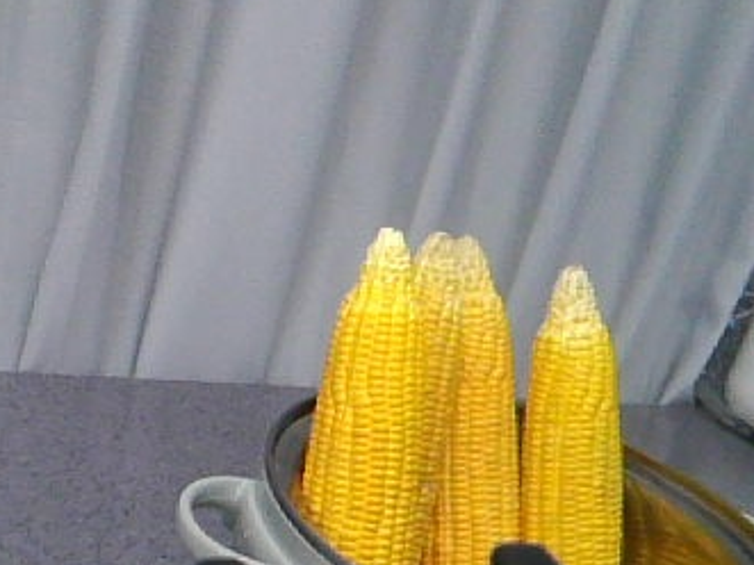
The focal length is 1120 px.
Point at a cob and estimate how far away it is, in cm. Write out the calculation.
Pixel: (570, 415)
Edge pixels: (522, 441), (620, 441)
Span in the image = 620 - 522 = 98 px
Real span ≈ 4.7 cm
Depth = focal length * real span / span in the image = 1120 * 4.7 / 98 = 53.7 cm
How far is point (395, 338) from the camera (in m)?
0.466
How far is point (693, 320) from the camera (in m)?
1.068
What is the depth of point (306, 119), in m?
0.795
